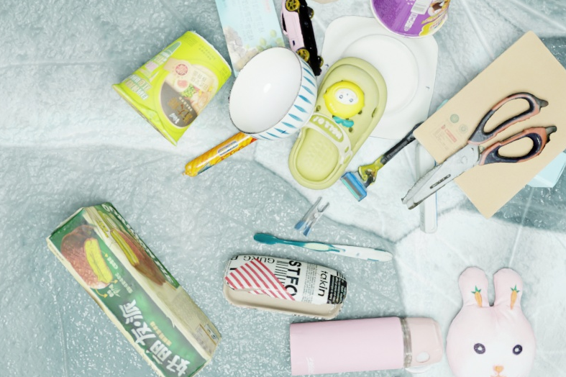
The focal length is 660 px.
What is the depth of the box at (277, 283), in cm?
87.0
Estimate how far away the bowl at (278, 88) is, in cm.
81.2
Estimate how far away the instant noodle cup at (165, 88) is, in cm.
85.1
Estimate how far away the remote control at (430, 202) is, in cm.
89.0
